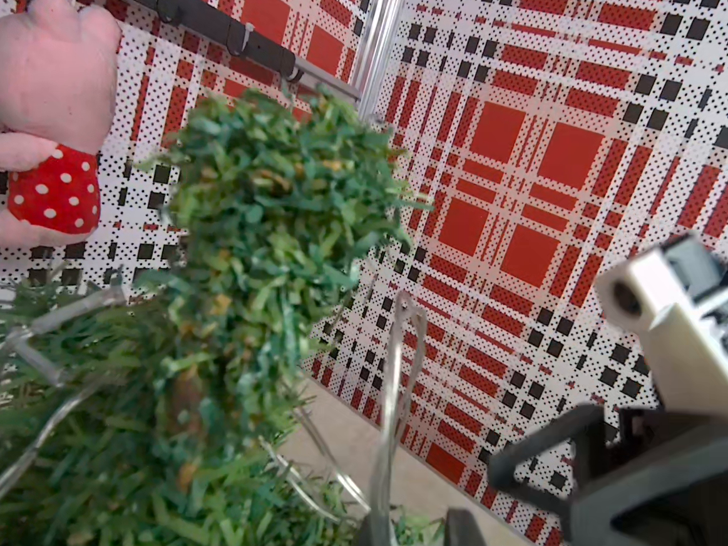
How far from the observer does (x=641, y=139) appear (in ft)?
1.684

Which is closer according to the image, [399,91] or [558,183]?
[558,183]

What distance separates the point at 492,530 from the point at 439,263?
376 millimetres

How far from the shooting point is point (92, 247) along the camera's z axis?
0.556m

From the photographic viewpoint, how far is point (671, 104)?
1.621 feet

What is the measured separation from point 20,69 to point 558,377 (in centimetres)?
65.1

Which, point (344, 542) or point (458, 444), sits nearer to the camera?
point (344, 542)

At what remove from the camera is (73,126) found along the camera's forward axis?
397mm

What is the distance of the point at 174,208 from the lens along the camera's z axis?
0.345ft

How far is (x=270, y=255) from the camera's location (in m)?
0.103

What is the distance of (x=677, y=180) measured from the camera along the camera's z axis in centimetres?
49.1

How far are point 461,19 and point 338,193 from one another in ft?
2.211

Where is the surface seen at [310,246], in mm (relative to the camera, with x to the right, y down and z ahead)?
(-12, -6, 103)

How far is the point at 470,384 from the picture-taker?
26.11 inches

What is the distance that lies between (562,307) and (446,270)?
189 millimetres

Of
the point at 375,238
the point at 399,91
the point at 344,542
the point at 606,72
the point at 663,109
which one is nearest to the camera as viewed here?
the point at 375,238

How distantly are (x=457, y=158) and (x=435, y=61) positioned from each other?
0.152 metres

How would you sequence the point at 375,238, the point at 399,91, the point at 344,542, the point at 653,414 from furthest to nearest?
the point at 399,91 > the point at 653,414 > the point at 344,542 > the point at 375,238

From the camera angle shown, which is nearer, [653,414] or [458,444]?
[653,414]

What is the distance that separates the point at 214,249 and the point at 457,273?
1.960 ft

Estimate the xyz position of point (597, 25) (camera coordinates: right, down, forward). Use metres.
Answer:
(0.312, -0.307, 0.542)

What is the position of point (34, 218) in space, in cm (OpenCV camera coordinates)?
(-27.8, -4.2, 40.2)

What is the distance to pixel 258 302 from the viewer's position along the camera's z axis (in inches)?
4.01
